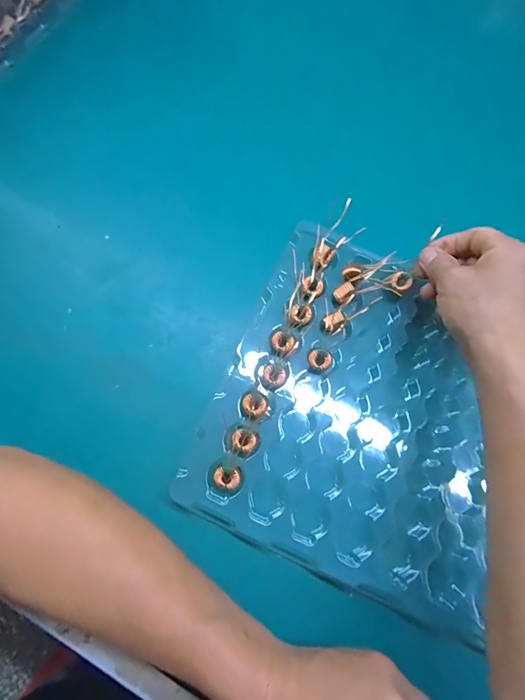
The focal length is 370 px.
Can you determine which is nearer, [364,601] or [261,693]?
[261,693]

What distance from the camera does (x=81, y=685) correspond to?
39.2cm

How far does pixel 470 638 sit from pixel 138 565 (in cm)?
24.5

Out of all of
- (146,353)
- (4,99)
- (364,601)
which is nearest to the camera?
(364,601)

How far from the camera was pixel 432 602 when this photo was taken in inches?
11.11

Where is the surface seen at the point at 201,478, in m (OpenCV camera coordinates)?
(-0.049, 0.103, 0.300)

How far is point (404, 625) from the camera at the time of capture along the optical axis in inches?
11.40

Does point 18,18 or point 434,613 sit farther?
point 18,18

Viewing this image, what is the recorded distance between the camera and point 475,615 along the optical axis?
0.269 metres

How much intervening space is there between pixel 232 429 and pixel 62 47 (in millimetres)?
521

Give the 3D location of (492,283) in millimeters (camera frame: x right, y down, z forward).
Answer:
(165, -47, 266)

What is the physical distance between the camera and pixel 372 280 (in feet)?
1.174

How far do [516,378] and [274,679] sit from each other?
0.245 m

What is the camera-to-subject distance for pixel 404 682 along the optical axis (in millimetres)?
235

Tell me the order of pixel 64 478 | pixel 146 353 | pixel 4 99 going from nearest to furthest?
pixel 64 478, pixel 146 353, pixel 4 99

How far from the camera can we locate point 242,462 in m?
0.306

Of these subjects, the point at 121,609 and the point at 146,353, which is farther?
the point at 146,353

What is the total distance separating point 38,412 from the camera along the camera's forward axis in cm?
33.5

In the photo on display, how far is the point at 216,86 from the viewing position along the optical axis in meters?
0.608

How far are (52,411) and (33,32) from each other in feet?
1.522

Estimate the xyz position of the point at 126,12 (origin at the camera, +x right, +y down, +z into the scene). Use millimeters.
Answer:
(-185, -460, 508)

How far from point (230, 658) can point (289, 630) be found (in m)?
0.085

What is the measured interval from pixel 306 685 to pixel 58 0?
74.1cm
